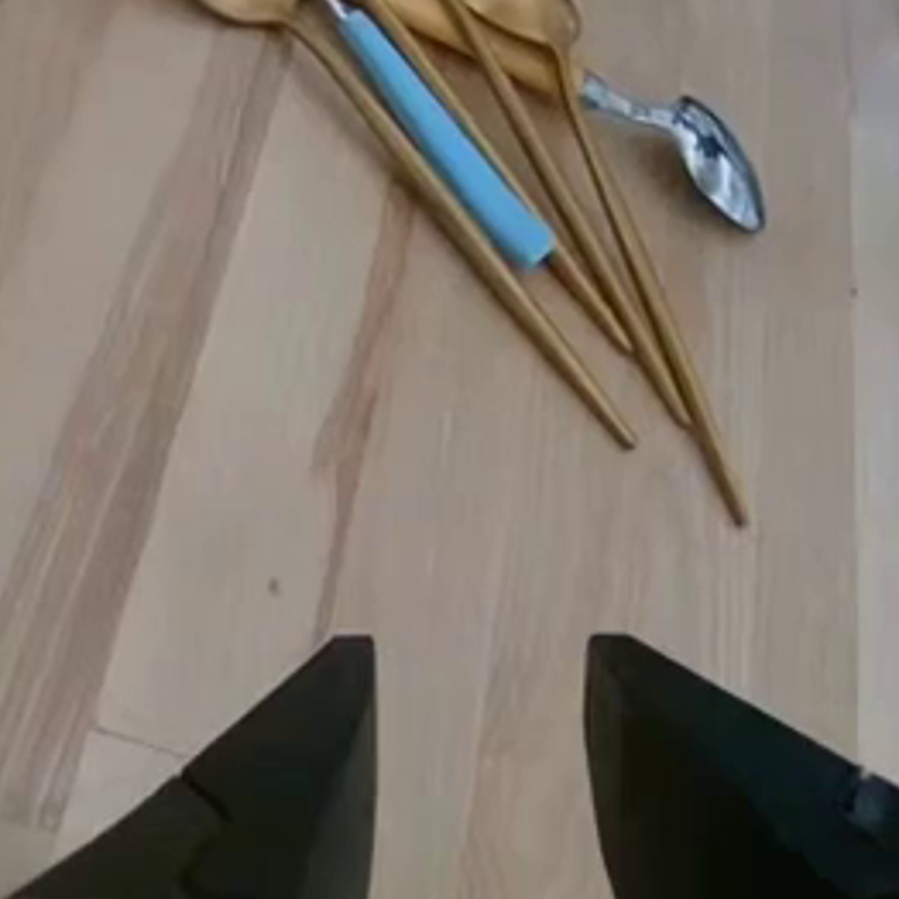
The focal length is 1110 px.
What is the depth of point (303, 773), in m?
0.074
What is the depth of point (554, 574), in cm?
29.5
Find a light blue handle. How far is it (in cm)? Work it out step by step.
Location: (512, 224)
Opposite edges: (340, 23), (540, 259)
Apparent span = sqrt((540 - 340)^2 + (259 - 23)^2) = 309 px
Physical span: about 8.6 cm
Depth = focal length * physical span / apparent span = 1110 * 8.6 / 309 = 30.9 cm
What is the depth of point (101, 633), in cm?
22.6
